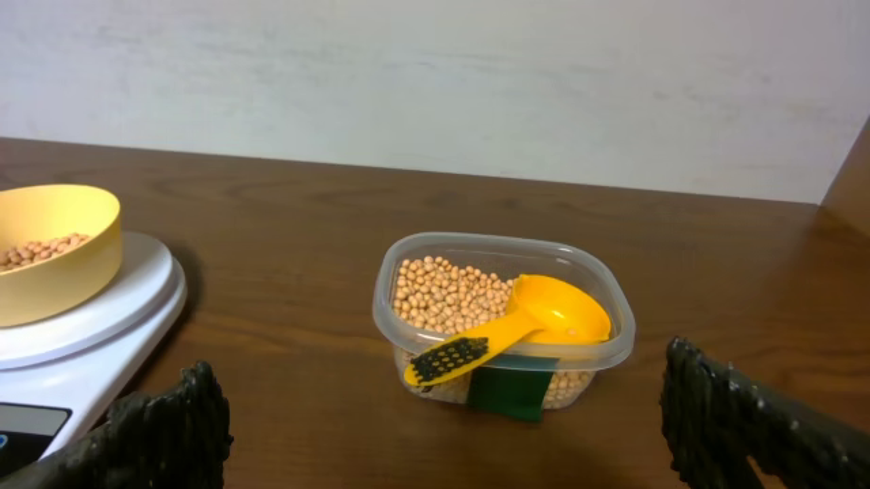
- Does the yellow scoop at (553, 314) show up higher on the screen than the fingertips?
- yes
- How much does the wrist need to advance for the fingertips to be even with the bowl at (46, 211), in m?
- 0.228 m
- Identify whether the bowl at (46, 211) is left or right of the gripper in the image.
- left
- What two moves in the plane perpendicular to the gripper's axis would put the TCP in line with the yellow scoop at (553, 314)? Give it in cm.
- 8.3 cm to the right, then 10.0 cm down
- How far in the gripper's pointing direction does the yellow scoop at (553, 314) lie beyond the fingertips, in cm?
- 18.4 cm
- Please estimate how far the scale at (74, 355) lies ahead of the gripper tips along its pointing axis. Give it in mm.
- 144 mm
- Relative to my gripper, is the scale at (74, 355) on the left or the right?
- left
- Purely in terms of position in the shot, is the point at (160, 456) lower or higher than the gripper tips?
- lower
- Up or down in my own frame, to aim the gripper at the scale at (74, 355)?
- down
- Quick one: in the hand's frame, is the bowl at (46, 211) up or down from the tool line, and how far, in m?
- 0.042 m down
